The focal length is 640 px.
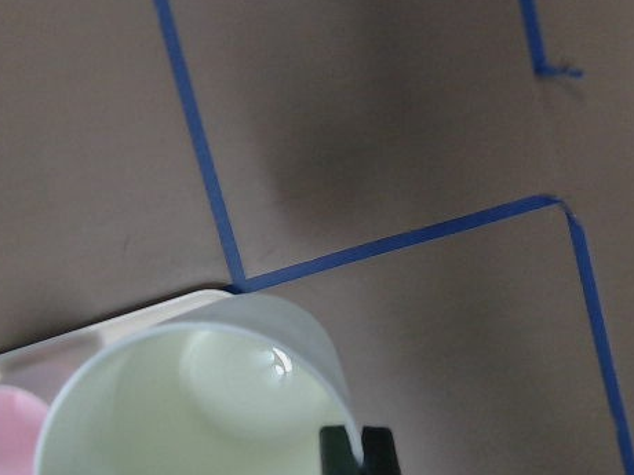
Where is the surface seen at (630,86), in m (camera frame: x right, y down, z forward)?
(0.219, -0.106, 0.446)

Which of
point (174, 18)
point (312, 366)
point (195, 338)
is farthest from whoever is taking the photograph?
point (174, 18)

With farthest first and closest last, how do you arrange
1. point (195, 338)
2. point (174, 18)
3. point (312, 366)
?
1. point (174, 18)
2. point (195, 338)
3. point (312, 366)

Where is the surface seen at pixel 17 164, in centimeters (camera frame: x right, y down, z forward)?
(-20.5, -5.0, 43.7)

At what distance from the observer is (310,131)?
1.450 feet

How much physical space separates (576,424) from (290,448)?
33.3cm

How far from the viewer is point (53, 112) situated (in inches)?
17.09

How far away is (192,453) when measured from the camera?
0.21m

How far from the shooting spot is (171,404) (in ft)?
0.71

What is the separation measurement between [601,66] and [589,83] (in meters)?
0.01

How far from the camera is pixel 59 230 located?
0.44 meters

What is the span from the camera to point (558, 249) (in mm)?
457

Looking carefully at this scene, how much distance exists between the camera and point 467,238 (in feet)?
1.49

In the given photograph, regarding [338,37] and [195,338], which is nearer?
[195,338]

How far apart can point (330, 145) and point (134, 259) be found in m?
0.16

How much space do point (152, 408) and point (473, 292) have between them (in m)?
0.30

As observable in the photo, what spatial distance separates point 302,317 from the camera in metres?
0.22

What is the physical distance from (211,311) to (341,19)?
1.004 ft

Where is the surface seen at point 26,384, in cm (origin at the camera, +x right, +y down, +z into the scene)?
(-18.0, 9.1, 39.5)

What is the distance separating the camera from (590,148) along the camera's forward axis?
450 mm

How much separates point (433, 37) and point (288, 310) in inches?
11.39

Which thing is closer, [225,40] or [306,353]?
[306,353]
